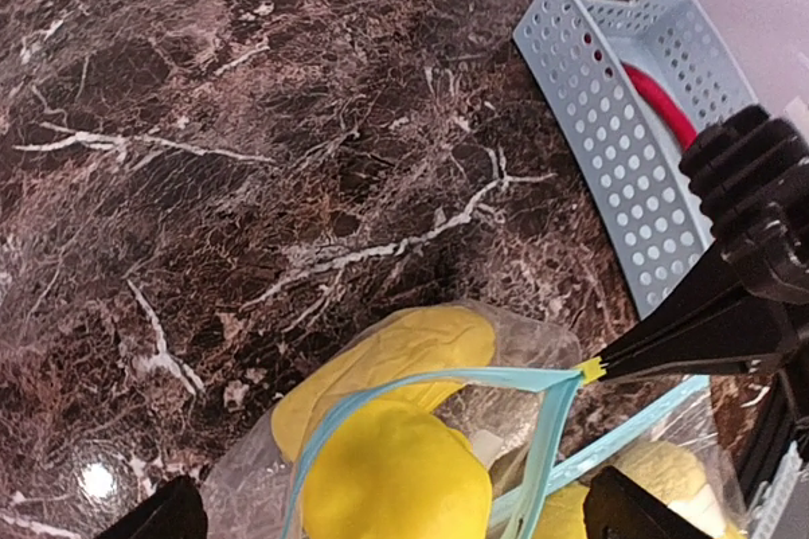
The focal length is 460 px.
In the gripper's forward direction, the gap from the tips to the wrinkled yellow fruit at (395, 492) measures 2.4 centimetres.
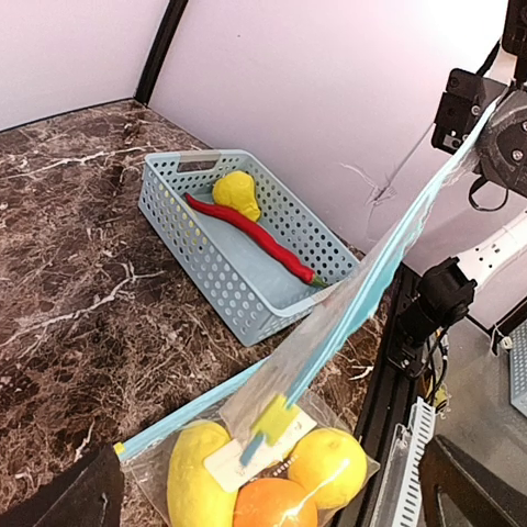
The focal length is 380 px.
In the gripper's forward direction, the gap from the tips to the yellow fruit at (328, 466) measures 13.5 centimetres.
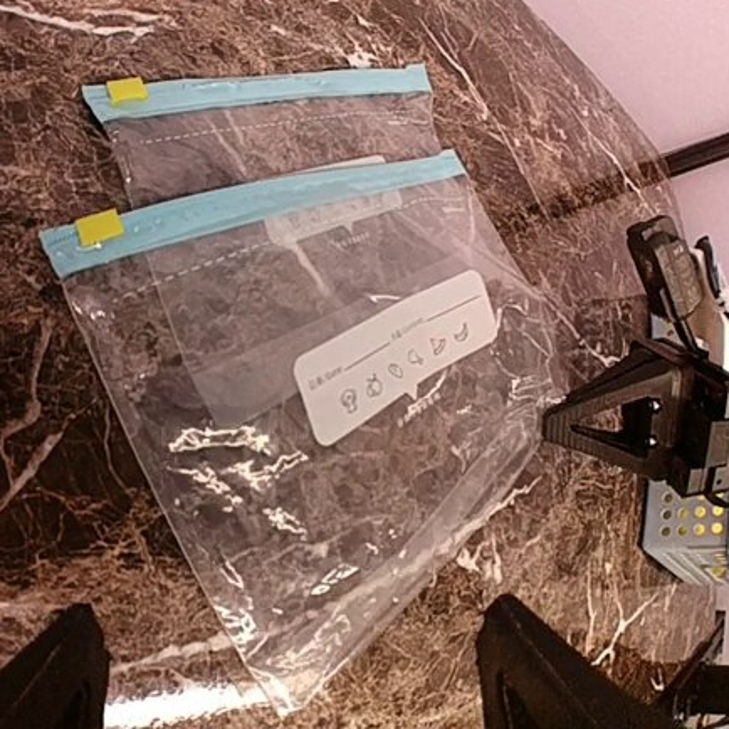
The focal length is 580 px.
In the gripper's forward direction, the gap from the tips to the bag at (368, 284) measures 17.4 centimetres.
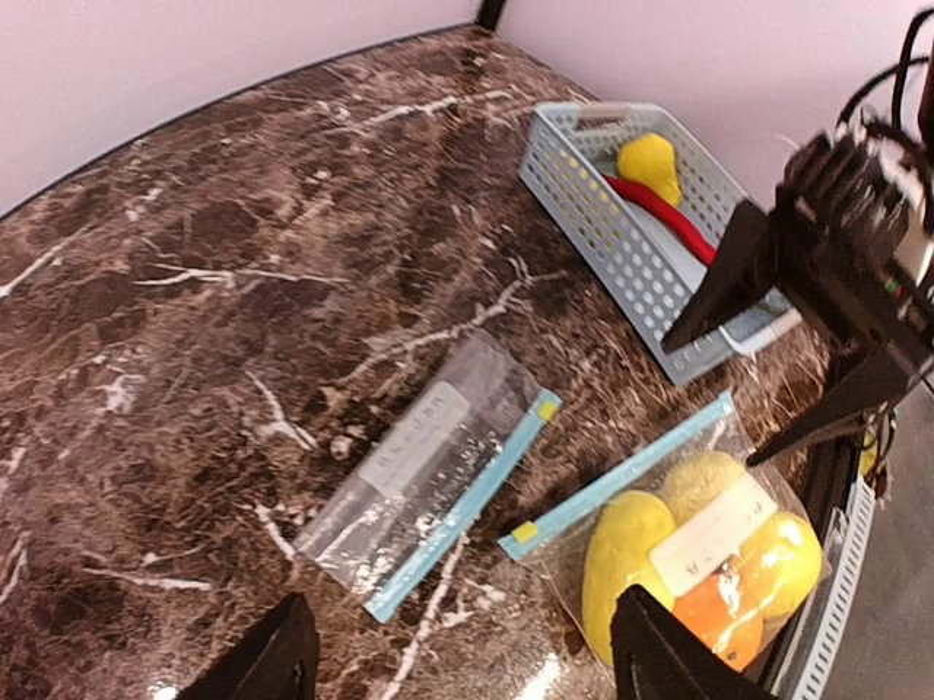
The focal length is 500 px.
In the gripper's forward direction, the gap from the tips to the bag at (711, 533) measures 13.8 centimetres.
